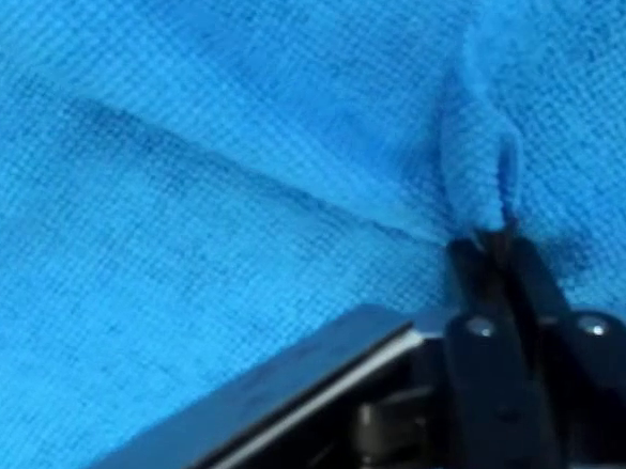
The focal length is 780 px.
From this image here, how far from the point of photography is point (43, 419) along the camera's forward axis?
0.648 feet

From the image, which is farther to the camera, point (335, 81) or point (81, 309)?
point (81, 309)

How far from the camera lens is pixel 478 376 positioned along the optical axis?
101 millimetres

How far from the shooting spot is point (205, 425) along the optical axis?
106mm

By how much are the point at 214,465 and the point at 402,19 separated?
3.82 inches

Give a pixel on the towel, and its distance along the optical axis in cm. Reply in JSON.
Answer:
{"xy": [112, 295], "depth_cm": 18.3}

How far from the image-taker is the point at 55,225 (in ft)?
0.592

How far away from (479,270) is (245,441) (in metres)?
0.060

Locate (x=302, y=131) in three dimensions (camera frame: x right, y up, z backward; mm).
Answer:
(-2, 21, -156)

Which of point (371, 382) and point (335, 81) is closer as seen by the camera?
point (371, 382)

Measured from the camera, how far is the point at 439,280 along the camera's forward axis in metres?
0.168

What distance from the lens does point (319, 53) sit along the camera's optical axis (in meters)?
0.161

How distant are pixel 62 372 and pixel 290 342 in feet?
0.186

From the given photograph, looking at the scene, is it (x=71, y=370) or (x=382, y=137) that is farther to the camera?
(x=71, y=370)

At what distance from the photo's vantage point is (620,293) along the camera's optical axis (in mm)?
159

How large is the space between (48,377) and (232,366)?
0.151ft

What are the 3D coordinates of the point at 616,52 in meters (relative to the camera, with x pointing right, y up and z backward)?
(0.059, 0.035, -0.148)

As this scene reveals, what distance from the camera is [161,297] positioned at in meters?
0.181
